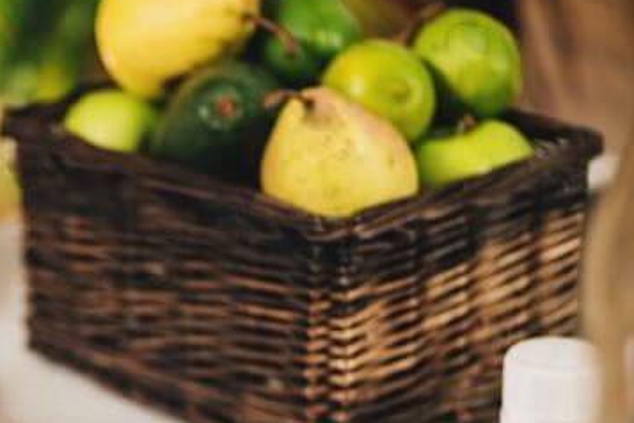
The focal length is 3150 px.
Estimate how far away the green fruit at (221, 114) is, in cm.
145.9
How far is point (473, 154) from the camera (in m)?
1.457
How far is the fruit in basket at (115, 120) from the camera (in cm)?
152.0
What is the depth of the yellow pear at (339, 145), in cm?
141.5
